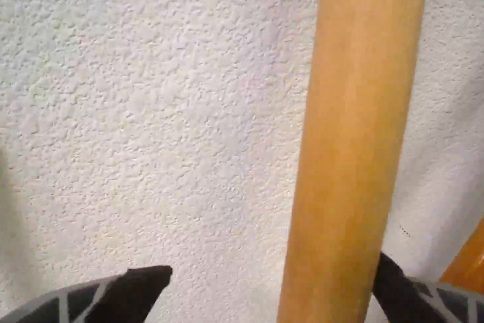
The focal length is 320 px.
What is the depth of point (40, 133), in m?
0.16
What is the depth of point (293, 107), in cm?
18.5
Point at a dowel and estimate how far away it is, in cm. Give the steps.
Pixel: (352, 137)
Edges: (295, 185), (391, 198)
Span in pixels = √((391 − 295)² + (198 − 185)²) = 97 px
Physical span ≈ 2.9 cm
Depth = focal length × physical span ÷ span in pixels = 320 × 2.9 ÷ 97 = 9.6 cm
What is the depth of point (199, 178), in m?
0.20
